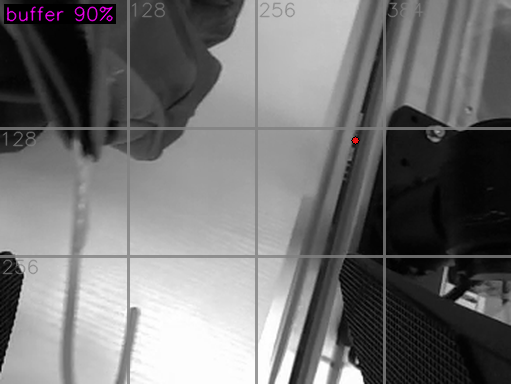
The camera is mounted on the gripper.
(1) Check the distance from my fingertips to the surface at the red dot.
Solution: Approximately 12.9 inches.
